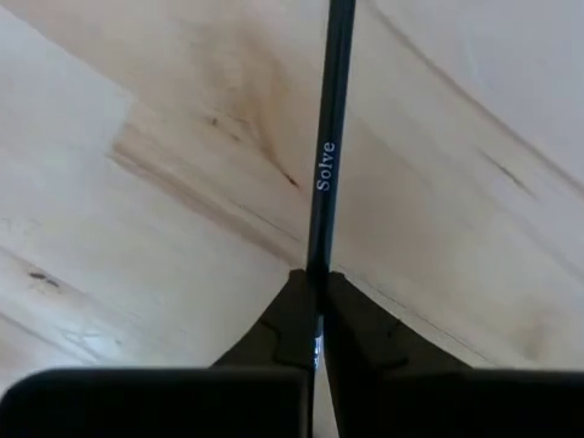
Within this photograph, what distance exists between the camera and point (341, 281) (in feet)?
0.323

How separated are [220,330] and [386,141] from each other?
0.084 metres

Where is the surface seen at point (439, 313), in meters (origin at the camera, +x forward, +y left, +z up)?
(0.131, -0.049, -0.031)

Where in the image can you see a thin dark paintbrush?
[325, 145]

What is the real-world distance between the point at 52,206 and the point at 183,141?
50 mm

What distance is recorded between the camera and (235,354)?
6.2 centimetres

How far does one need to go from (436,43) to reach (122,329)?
0.136 metres

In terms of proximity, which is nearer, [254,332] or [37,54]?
[254,332]

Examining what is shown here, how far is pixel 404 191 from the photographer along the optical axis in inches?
4.64

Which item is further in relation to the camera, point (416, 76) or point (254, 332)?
point (416, 76)

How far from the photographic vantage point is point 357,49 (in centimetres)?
10.5

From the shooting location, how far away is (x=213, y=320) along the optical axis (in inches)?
5.38

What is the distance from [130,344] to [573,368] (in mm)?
156

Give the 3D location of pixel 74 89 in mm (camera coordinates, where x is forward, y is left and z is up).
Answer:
(112, 63, 38)

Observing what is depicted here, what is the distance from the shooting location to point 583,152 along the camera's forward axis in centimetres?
11.2

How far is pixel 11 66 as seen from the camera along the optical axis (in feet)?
0.363

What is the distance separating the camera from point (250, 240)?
0.126 metres

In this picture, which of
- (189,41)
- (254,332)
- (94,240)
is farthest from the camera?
(94,240)
